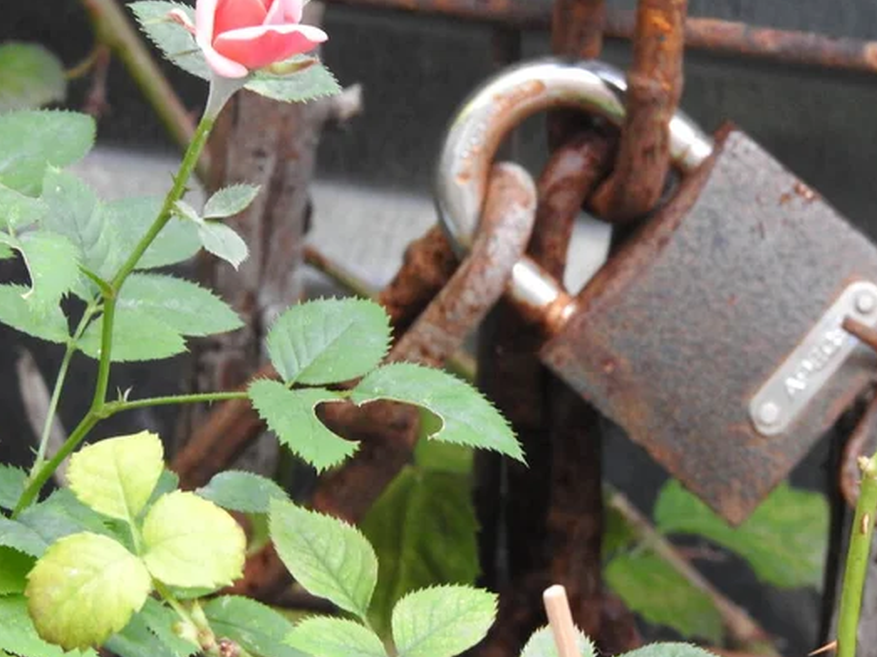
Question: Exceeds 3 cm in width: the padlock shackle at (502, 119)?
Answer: yes

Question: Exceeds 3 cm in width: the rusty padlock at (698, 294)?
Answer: yes

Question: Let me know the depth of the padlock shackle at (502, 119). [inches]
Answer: It's roughly 17.0 in from the lens.

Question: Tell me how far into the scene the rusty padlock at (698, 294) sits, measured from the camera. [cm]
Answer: Depth: 43.4 cm.

